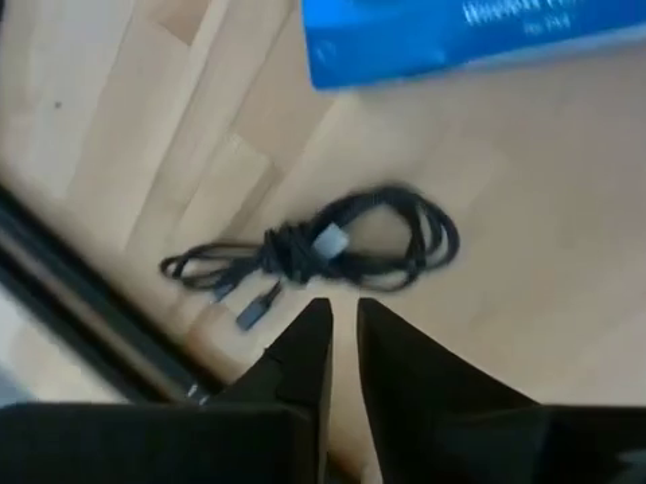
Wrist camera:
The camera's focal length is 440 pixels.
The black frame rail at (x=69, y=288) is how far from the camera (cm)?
31.3 centimetres
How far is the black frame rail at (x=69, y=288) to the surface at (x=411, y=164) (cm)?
26.0 centimetres
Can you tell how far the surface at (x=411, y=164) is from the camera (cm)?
23.7 centimetres
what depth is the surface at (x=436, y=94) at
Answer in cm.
22.4 centimetres
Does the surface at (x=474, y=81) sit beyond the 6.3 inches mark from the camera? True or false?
true
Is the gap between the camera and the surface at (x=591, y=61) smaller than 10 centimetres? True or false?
false
